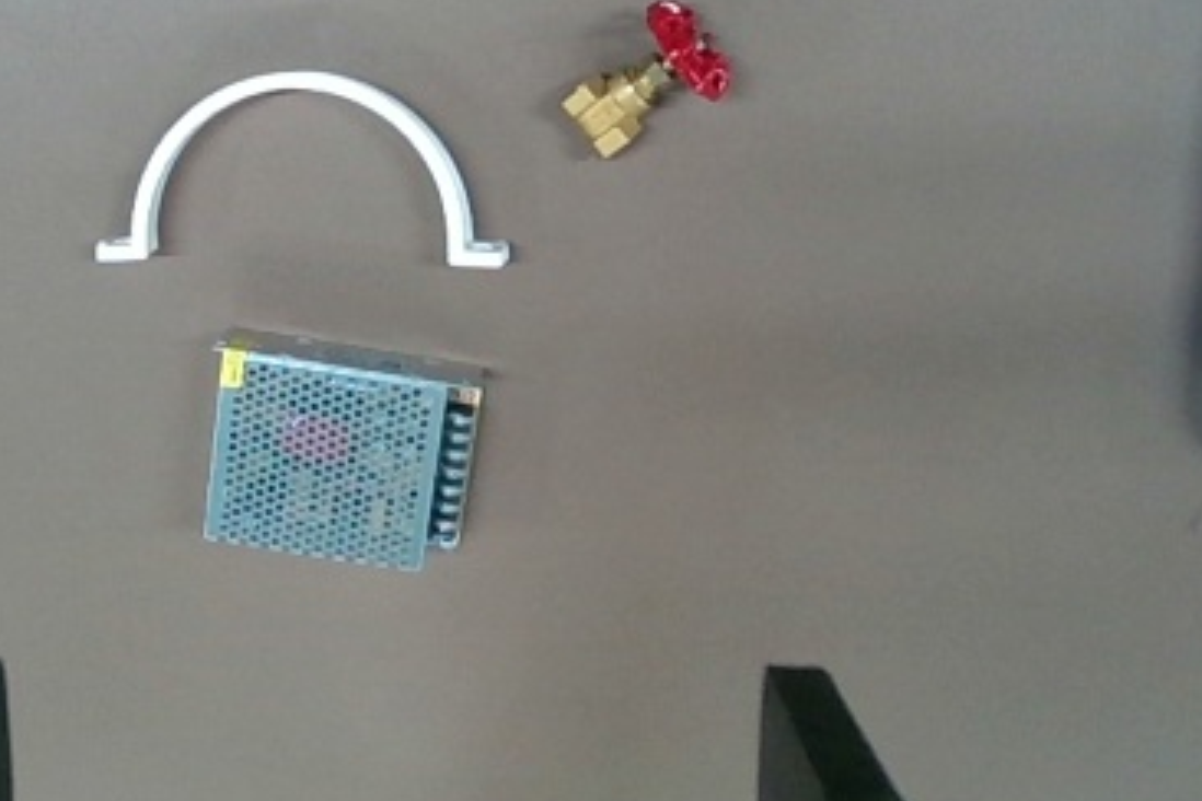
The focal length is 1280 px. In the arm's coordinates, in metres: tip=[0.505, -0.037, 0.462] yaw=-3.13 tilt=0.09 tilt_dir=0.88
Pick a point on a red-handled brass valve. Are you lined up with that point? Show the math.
Red-handled brass valve: pixel (609, 106)
Spot straight below the gripper: (497, 231)
Offset right in the image ≈ 0.054 m
Offset up in the image ≈ 0.061 m
Image right, in the arm's axes = (cos(yaw), sin(yaw)) = (cos(-3.13), sin(-3.13)) = (-1.000, -0.012)
Image up, in the arm's axes = (-sin(yaw), cos(yaw)) = (0.012, -1.000)
Move = offset right × image right + offset up × image up = 0.054 × (-1.000, -0.012) + 0.061 × (0.012, -1.000) = (-0.053, -0.062) m
New position = tip + move = (0.505, -0.037) + (-0.053, -0.062) = (0.452, -0.099) m
Distance to move = √((-0.053)² + (-0.062)²) = 0.082 m
Lined up (within 0.02 m)? 0.082 ≥ 0.02, so no
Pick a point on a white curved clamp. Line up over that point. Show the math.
White curved clamp: pixel (464, 254)
Spot straight below the gripper: (497, 231)
Offset right in the image ≈ -0.015 m
Offset up in the image ≈ -0.008 m
Image right, in the arm's axes = (cos(yaw), sin(yaw)) = (cos(-3.13), sin(-3.13)) = (-1.000, -0.012)
Image up, in the arm's axes = (-sin(yaw), cos(yaw)) = (0.012, -1.000)
Move = offset right × image right + offset up × image up = -0.015 × (-1.000, -0.012) + (-0.008) × (0.012, -1.000) = (0.015, 0.008) m
New position = tip + move = (0.505, -0.037) + (0.015, 0.008) = (0.520, -0.029) m
Distance to move = √(0.015² + 0.008²) = 0.017 m
Lined up before the move (within 0.02 m)? 0.017 < 0.02, so yes
